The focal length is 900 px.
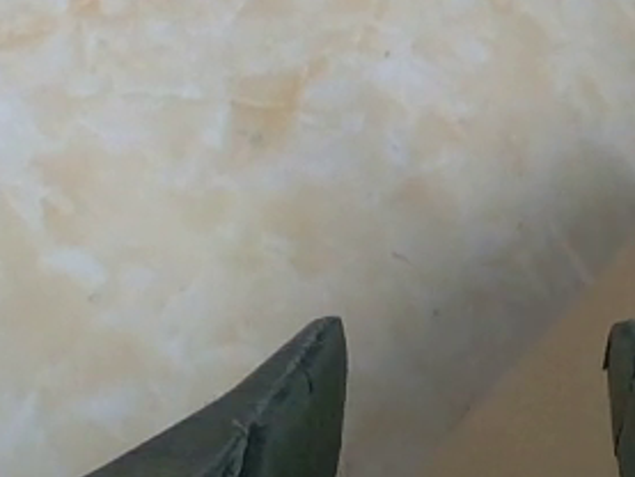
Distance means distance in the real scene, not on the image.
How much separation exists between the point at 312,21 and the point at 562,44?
0.143m

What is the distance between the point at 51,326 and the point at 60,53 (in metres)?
0.123

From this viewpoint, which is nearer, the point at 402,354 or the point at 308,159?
the point at 402,354

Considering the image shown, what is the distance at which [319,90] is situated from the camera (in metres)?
0.431

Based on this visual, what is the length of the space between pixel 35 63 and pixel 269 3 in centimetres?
11.1

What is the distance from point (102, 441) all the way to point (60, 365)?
1.27 inches

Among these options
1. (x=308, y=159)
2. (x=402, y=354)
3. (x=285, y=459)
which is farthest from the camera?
(x=308, y=159)

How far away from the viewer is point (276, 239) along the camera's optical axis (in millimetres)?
393

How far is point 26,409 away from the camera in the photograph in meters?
0.343

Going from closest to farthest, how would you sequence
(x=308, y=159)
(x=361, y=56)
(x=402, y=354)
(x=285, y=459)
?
1. (x=285, y=459)
2. (x=402, y=354)
3. (x=308, y=159)
4. (x=361, y=56)

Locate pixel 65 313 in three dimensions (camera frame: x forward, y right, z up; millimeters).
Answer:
(361, -93, -28)

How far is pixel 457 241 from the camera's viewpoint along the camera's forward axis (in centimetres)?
41.4

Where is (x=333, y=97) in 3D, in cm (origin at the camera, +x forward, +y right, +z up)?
(43.1, 0.9, 6.7)

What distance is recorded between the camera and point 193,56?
42.2 centimetres

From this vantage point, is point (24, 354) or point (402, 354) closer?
point (24, 354)

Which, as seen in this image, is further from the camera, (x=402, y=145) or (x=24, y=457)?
(x=402, y=145)

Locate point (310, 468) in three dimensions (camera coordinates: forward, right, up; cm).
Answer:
(12.2, -0.1, -3.1)

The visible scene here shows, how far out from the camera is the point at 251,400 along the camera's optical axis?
0.113m

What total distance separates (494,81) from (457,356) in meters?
0.155

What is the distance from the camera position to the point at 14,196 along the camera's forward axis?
1.232ft

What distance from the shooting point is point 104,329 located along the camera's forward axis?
14.23 inches

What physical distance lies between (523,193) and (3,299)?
234 mm

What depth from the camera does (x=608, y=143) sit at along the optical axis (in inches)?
18.23
